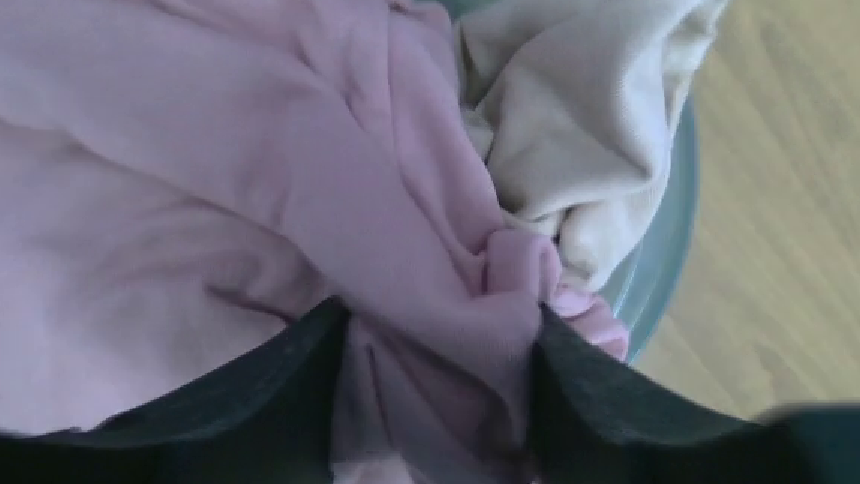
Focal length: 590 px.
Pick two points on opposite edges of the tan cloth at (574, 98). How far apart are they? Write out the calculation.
Real size ≈ 6.2 cm
Edge pixels: (460, 58), (673, 133)
Size in pixels = √((673 − 460)² + (133 − 58)²) = 226 px
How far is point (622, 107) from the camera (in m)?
0.14
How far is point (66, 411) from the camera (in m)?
0.15
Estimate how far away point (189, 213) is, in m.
0.14
